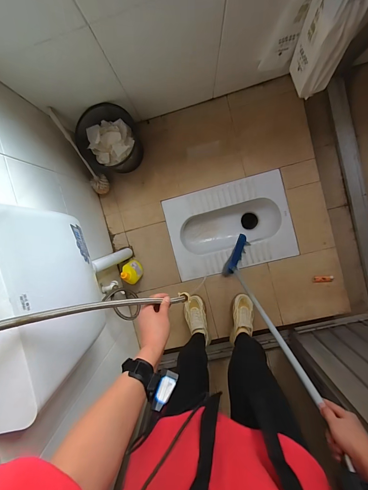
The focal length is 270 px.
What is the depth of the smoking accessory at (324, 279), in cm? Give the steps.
Endpoints: (312, 280), (333, 279)
Actual size ≈ 9.2 cm
Size in the image = sqrt((333 - 312)^2 + (280 - 279)^2) = 21 px
Depth = focal length * actual size / size in the image = 270 * 9.2 / 21 = 118.3 cm
